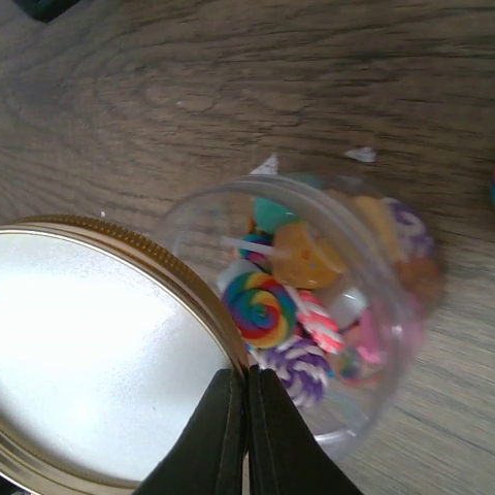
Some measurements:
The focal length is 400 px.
Which way — left or right — should the gripper slide to avoid the lid?

right

Is the jar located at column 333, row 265 aligned with the gripper to within 0.01 m, going by the line the gripper points along? Write 1 for yes and 0 for no.

0

Toward the jar in the image: is the lid moved up or down?

up

Is 0.01 m forward too short, in the sense that the gripper's fingertips would stop short of the jar? Write 1 for yes and 0 for no.

1

Quick check: if the gripper pushes 0.03 m straight ahead, do the fingertips go beyond the lid? Write 1 for yes and 0 for no.

1

